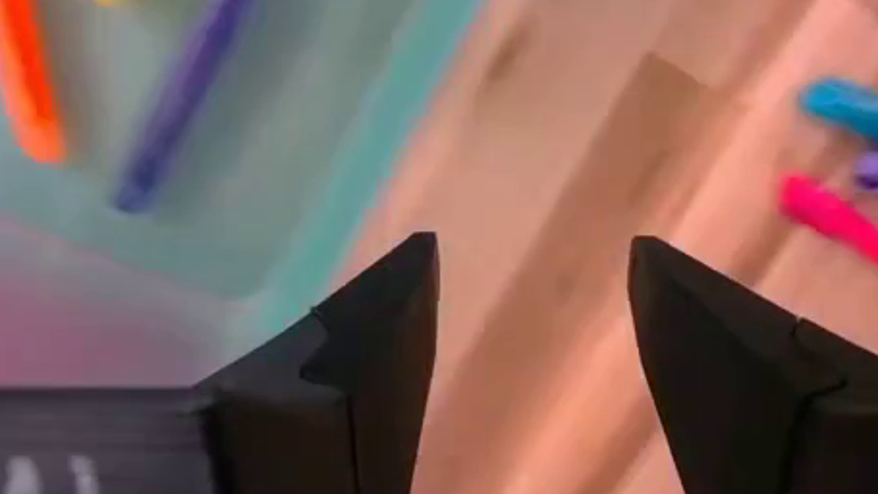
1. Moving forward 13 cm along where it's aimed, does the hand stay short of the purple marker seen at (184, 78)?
no
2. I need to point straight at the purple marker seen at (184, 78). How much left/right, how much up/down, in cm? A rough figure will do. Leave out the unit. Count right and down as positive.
(-10, -2)
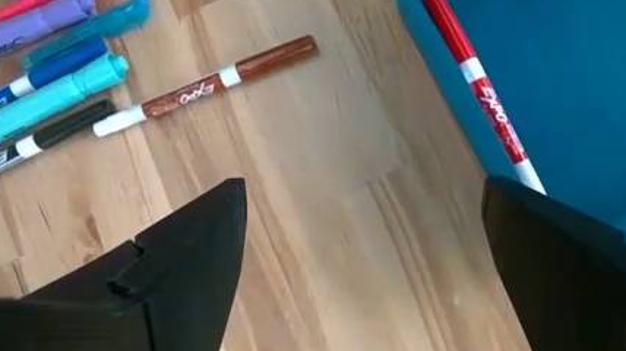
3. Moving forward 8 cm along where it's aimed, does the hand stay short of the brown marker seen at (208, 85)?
yes
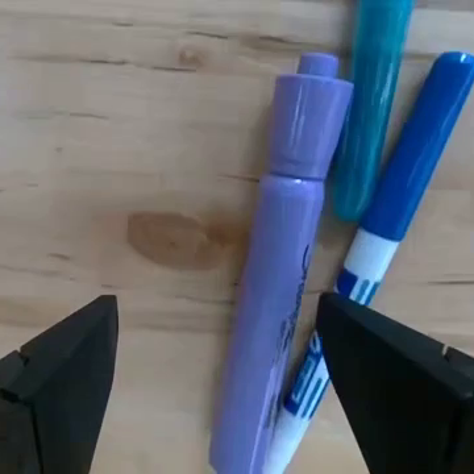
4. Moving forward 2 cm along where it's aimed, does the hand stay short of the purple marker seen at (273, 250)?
no
